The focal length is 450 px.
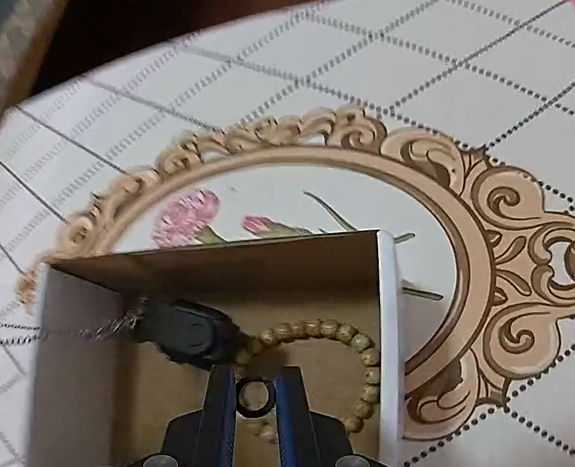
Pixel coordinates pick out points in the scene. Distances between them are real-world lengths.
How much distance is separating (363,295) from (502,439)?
0.338 ft

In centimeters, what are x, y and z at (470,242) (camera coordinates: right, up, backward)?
(9.6, -0.4, -21.9)

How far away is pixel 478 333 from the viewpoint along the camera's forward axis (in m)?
0.202

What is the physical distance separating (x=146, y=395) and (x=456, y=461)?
7.04 inches

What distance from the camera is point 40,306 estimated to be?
0.205 m

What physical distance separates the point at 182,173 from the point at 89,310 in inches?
4.36

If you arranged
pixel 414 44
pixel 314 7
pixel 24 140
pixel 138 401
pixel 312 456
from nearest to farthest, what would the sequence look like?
pixel 312 456, pixel 138 401, pixel 414 44, pixel 314 7, pixel 24 140

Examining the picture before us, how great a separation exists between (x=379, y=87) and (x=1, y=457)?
390 mm

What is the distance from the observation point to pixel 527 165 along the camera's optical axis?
0.730 ft

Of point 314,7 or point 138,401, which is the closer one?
point 138,401

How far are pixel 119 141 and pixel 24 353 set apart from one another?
182 mm

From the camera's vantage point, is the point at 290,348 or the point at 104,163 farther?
the point at 104,163

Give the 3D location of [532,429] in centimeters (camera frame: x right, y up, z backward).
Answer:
(12.1, -9.1, -17.7)

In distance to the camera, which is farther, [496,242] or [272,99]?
[272,99]

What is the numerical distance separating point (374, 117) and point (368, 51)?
56mm

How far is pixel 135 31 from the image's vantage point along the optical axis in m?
1.123

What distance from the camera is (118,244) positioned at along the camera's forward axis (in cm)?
29.2

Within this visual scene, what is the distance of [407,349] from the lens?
21.1 centimetres

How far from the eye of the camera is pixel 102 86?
36.3 centimetres

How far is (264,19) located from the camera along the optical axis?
326mm

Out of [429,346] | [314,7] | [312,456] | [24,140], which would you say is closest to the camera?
[312,456]

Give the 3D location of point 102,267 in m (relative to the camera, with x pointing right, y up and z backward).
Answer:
(-0.096, -0.017, -0.217)

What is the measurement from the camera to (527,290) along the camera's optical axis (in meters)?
0.202
